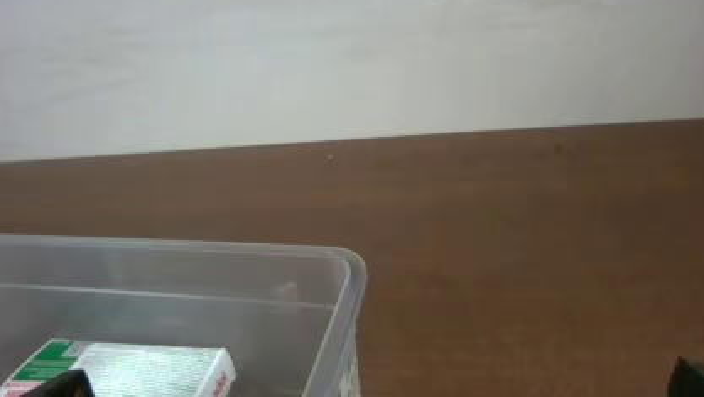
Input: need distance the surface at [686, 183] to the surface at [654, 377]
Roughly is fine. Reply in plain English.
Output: Close to 24 cm.
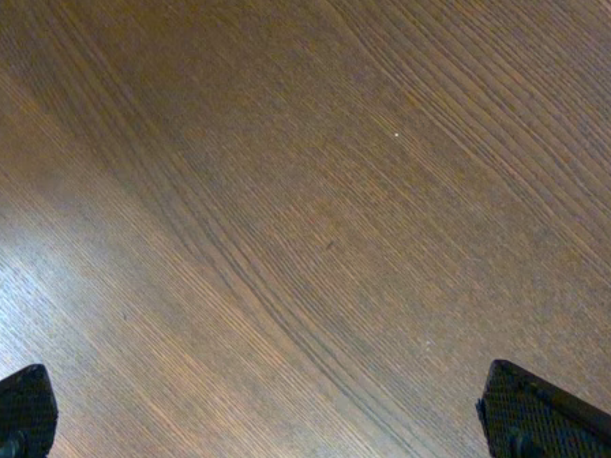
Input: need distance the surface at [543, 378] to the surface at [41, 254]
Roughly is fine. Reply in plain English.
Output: Close to 35 cm.
